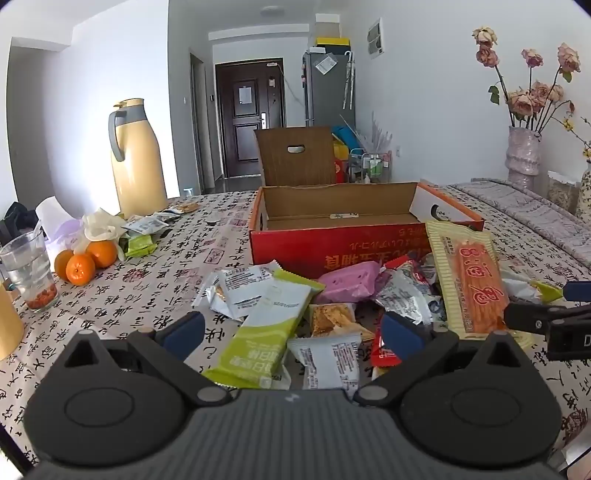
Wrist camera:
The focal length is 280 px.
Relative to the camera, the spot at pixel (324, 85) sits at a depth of 272 centimetres.
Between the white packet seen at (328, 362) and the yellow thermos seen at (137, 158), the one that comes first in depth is the white packet.
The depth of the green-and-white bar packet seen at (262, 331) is 21 centimetres.
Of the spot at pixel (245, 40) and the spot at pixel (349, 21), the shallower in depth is the spot at pixel (349, 21).
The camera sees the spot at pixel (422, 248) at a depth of 33 centimetres.
